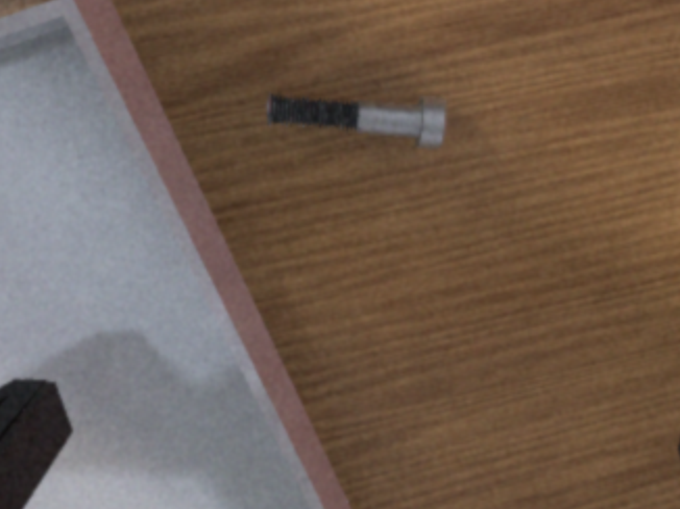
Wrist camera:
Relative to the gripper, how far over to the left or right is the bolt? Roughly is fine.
For the bolt: 3 mm to the left.

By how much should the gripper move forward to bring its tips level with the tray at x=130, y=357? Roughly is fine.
19 mm forward.

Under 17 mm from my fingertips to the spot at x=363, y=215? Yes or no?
no

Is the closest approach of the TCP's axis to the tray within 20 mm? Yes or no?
no

